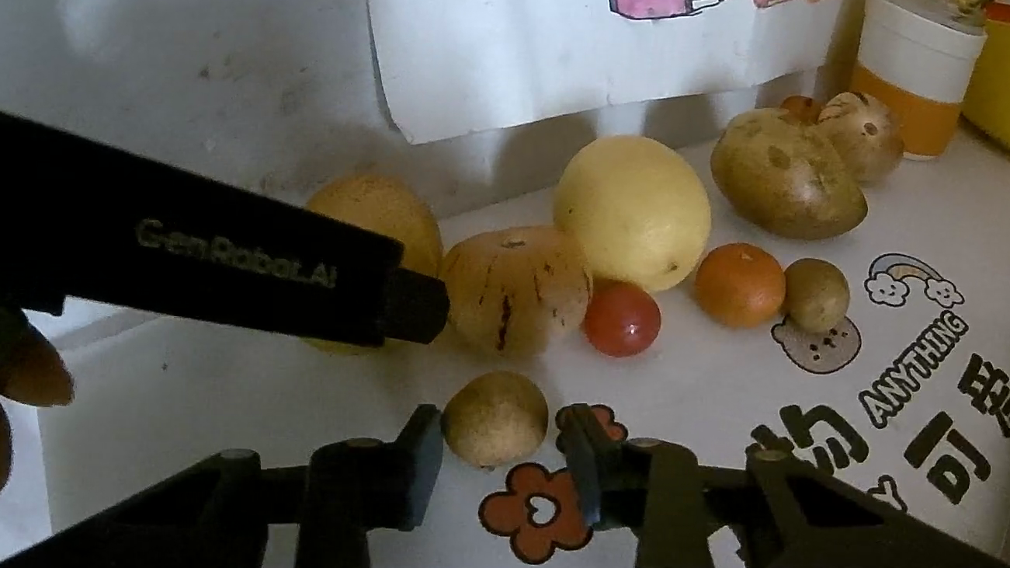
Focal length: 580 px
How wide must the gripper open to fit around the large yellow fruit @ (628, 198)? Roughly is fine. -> approx. 6 centimeters
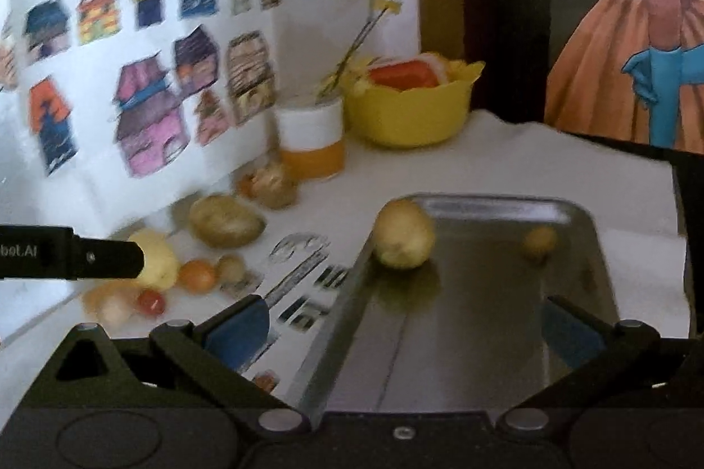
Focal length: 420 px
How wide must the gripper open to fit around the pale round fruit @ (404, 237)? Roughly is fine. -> approx. 5 centimeters
